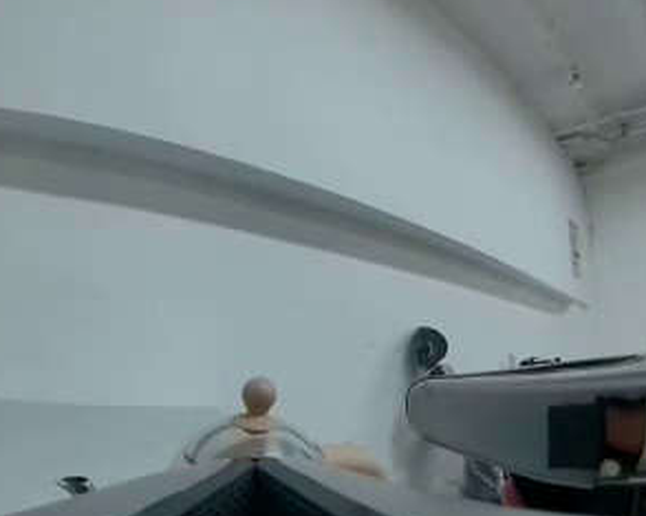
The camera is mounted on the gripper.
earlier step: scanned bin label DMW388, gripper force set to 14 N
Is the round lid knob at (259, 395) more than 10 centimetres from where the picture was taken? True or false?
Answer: true
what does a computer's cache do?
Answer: It keeps frequently used data close at hand so it can be accessed faster.
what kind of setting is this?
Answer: indoors, by a white wall
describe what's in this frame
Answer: A tilted wrist-camera view of a white wall with a long ledge, a clear lid with a round wooden knob at the bottom, and a grey rounded object with a dark round part behind it on the right.
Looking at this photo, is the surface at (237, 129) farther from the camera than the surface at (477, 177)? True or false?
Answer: false
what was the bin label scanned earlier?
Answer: DMW388
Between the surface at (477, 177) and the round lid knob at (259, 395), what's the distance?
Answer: That's roughly 186.5 centimetres.
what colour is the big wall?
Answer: white
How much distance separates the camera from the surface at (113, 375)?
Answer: That's 73.9 centimetres.
